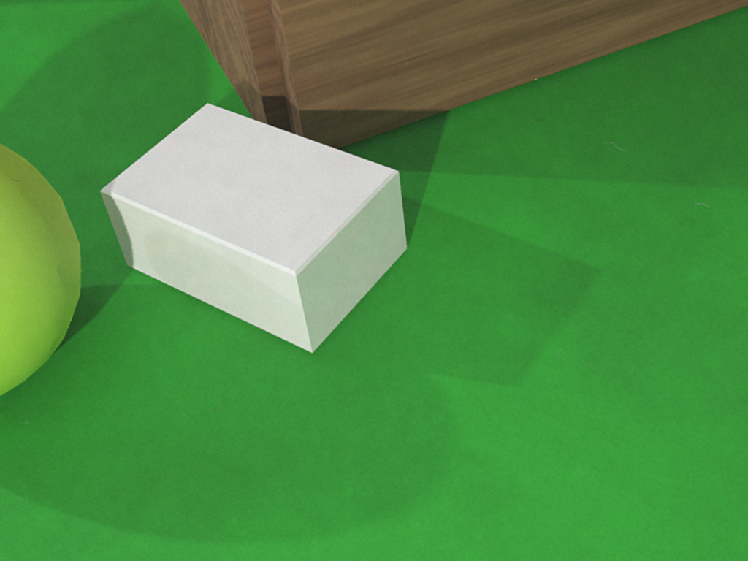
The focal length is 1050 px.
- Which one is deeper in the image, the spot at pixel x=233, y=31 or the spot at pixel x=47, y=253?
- the spot at pixel x=233, y=31
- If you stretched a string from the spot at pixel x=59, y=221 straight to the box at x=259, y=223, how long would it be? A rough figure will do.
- 5cm
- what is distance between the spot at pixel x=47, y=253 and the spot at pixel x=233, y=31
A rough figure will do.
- 12cm
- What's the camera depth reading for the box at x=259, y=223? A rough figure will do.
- 28cm
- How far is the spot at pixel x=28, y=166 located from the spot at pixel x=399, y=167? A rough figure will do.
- 12cm
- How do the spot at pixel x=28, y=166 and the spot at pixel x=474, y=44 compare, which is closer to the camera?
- the spot at pixel x=28, y=166
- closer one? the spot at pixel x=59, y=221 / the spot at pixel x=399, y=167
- the spot at pixel x=59, y=221
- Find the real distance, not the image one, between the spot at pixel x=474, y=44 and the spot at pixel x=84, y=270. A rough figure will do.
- 14cm
